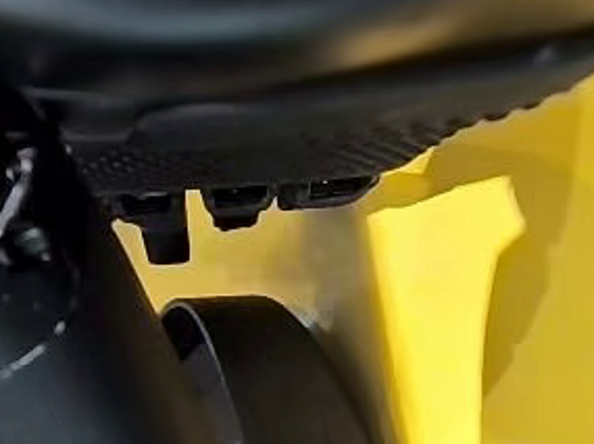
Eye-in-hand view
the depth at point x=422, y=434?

0.169 metres

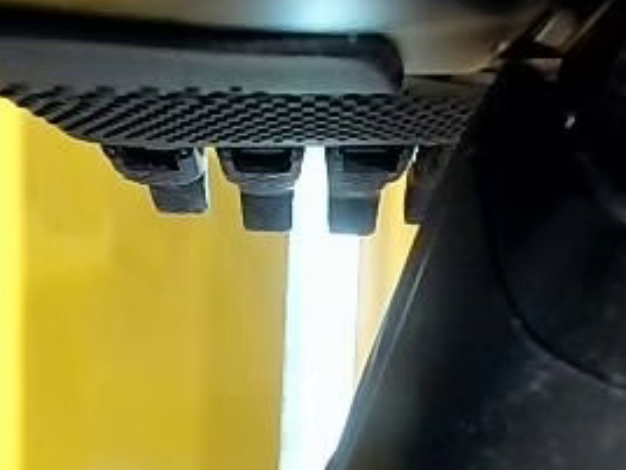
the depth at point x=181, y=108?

0.087 metres

